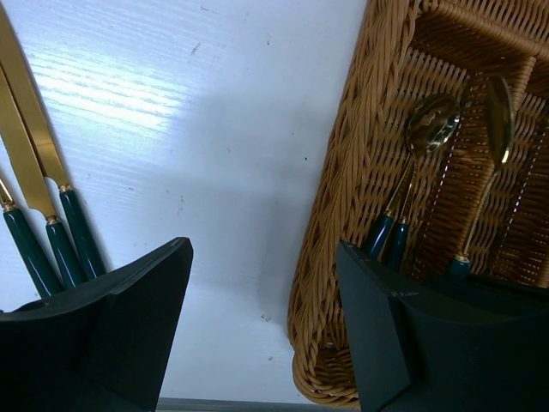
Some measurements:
Query: Which one, the dark green handle at (48, 285) or the spoon at (500, 118), is closer to the gripper's fingertips?
Result: the dark green handle
Query: Is the knife at (15, 69) positioned on the left of my jaws? (Y/N)
Result: Y
Query: The location of the knife at (15, 69): how do I move the brown wicker tray at (420, 49) there, using the camera's left/right, up/down and forward/back? In inches, please.
Result: 10.4 inches to the left; 1.4 inches down; 1.9 inches back
